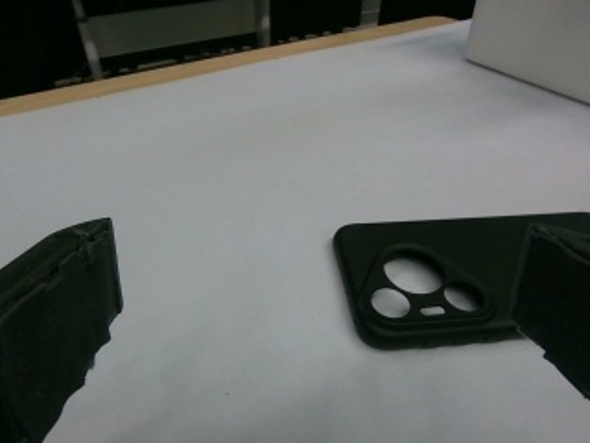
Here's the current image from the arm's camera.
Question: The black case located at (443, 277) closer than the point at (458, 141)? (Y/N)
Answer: Y

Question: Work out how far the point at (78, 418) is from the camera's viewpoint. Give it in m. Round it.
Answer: 0.15 m

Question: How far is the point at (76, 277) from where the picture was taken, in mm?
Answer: 71 mm

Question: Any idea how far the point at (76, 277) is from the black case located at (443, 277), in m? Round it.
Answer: 0.17 m

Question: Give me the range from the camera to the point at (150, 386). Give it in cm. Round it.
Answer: 16 cm

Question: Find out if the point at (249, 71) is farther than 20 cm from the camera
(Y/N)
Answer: Y

